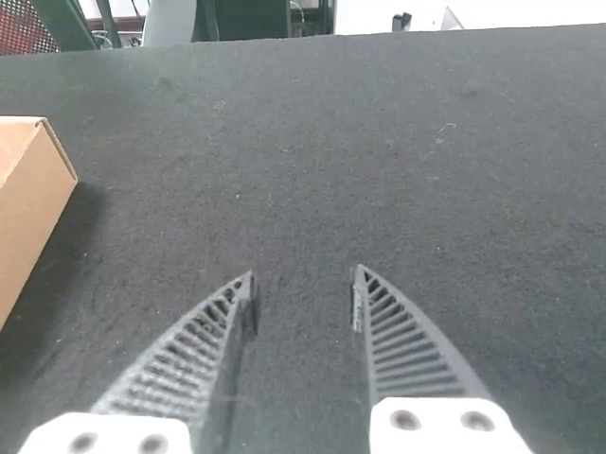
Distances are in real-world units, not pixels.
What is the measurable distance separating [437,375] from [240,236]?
0.173 meters

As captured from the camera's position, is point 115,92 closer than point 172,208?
No

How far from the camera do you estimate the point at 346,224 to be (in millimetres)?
261

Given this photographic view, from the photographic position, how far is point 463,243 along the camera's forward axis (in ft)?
0.814

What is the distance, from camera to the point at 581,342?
0.676 ft

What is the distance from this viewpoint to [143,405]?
84 millimetres

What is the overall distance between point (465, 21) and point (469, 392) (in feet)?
4.545

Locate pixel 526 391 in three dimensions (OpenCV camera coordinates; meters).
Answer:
(0.103, 0.076, 0.191)

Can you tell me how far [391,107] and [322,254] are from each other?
0.161 meters

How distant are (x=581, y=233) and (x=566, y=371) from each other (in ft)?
0.306

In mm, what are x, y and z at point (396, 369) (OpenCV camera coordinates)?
(24, 35, 102)

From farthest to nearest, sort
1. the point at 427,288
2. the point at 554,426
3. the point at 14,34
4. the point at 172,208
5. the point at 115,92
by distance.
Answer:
the point at 14,34 → the point at 115,92 → the point at 172,208 → the point at 427,288 → the point at 554,426

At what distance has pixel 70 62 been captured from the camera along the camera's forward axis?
409mm

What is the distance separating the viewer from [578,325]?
0.212 m

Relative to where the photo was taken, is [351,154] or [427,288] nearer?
[427,288]

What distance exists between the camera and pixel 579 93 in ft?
1.149

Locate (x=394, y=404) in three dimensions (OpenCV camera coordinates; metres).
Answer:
(0.019, 0.037, 0.086)

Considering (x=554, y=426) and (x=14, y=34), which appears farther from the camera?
(x=14, y=34)

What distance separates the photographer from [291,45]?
42.0 cm

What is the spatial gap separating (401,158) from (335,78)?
0.390 ft

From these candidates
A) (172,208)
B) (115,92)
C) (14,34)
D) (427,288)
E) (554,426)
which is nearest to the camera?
(554,426)

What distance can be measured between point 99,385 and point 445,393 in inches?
6.51

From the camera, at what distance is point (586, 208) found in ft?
0.869
